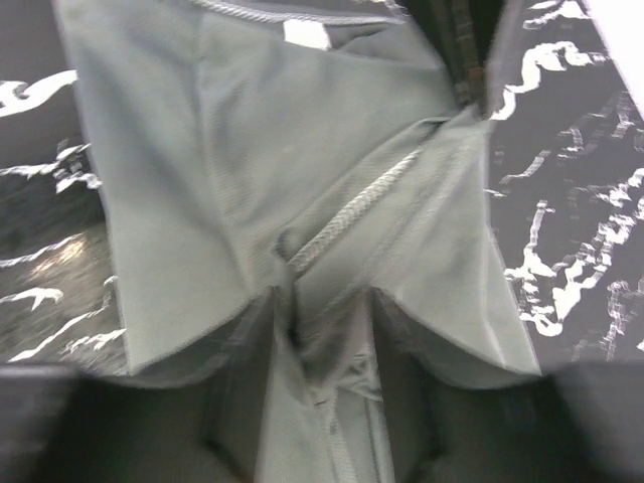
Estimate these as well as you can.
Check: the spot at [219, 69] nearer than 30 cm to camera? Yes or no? yes
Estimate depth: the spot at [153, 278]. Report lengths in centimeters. Approximately 17.2 cm.
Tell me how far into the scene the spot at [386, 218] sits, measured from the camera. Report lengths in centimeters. The spot at [386, 218] sits about 19.8 cm away.
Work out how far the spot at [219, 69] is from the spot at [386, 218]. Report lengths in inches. I'd say 4.4 in.
